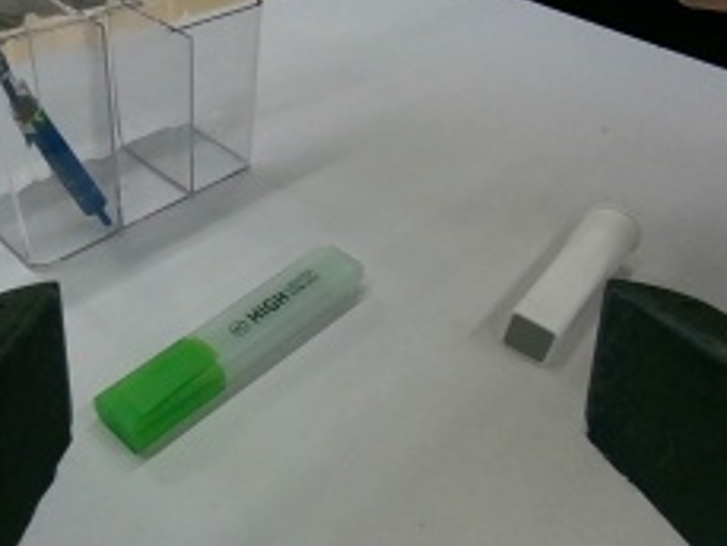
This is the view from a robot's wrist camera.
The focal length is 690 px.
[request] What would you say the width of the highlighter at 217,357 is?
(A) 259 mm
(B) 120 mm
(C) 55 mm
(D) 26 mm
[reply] (D)
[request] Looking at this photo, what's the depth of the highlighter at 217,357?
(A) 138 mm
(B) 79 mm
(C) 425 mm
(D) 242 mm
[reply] (D)
